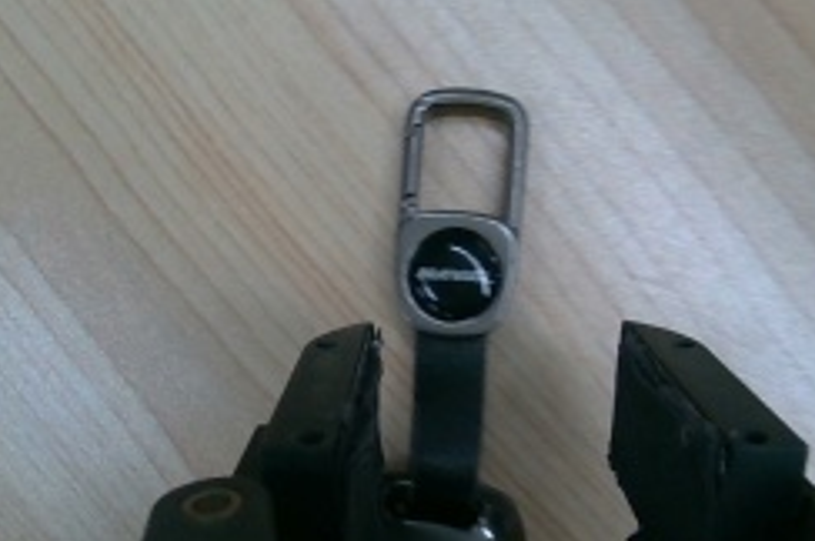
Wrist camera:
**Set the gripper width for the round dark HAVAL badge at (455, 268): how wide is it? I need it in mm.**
Around 15 mm.

